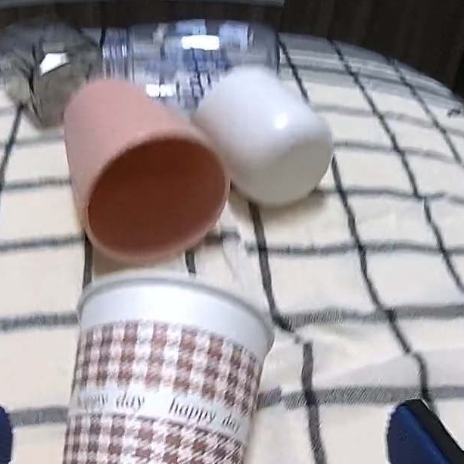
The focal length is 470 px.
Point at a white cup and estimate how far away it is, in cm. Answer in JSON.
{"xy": [268, 139], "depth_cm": 23.9}
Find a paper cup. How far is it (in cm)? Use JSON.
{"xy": [166, 434], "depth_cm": 12.3}
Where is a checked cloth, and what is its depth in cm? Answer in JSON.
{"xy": [419, 298], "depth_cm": 23.6}
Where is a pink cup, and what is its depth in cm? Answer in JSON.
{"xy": [147, 177], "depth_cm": 24.3}
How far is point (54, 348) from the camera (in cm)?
20.6
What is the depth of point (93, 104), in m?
0.24
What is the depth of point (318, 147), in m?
0.25
